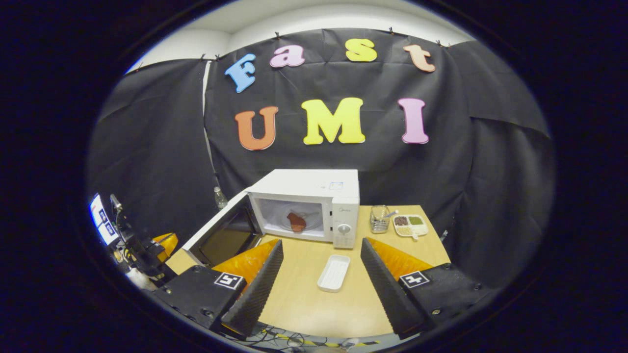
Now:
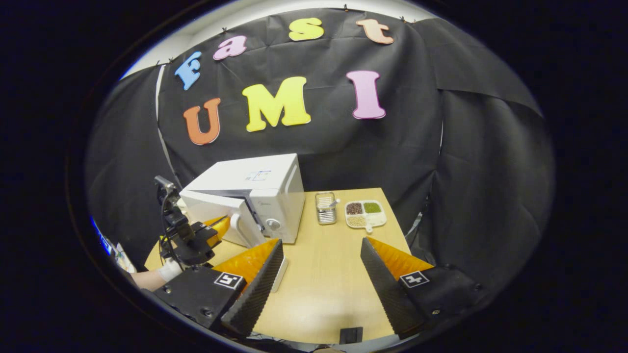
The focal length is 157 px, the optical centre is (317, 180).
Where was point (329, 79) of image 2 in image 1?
[382, 104]
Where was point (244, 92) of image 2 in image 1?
[303, 105]
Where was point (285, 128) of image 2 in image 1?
[340, 145]
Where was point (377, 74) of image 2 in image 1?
[423, 103]
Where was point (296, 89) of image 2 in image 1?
[353, 110]
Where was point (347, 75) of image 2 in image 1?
[399, 102]
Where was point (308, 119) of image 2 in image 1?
[362, 139]
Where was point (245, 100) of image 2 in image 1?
[304, 113]
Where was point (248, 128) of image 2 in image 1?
[305, 141]
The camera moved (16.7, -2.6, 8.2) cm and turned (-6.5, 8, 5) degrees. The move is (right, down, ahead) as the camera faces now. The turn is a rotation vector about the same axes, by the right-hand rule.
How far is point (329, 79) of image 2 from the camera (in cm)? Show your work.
In image 1: (382, 104)
Lens distortion: too large to triangulate
Depth ~ 63.9 cm
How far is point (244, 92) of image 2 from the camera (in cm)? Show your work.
In image 1: (303, 105)
Lens distortion: too large to triangulate
Depth ~ 67.3 cm
